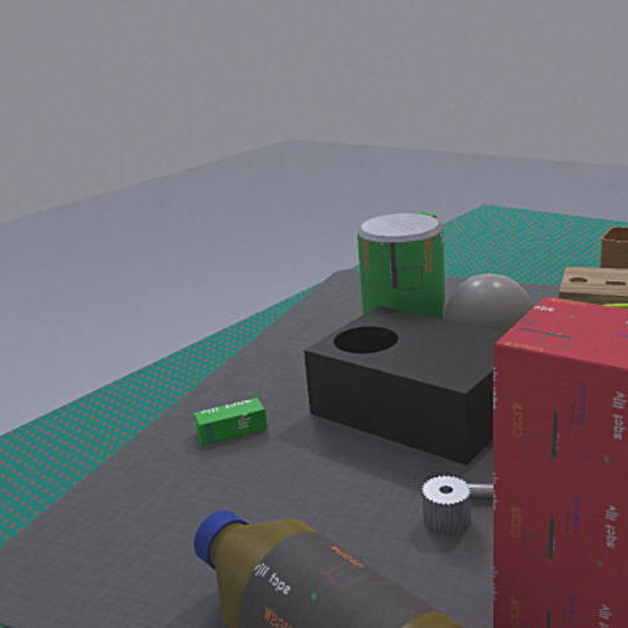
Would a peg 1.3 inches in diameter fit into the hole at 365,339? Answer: yes
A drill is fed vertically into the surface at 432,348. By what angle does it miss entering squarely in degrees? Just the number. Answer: 0
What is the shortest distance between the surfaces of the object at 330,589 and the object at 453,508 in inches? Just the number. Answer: 3.2
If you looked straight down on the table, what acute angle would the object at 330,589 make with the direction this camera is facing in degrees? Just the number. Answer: 39
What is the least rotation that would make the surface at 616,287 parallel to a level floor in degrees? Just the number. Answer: 2
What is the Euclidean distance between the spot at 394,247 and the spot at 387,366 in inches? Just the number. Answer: 5.2
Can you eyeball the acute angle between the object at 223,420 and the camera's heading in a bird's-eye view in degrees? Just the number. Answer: 73
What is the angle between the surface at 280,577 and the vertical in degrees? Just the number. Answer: 61
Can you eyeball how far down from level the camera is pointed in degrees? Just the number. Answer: 23
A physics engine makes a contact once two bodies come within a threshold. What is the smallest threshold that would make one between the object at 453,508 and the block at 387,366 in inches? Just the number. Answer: 1.9
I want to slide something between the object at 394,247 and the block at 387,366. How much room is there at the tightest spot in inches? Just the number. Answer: 0.5
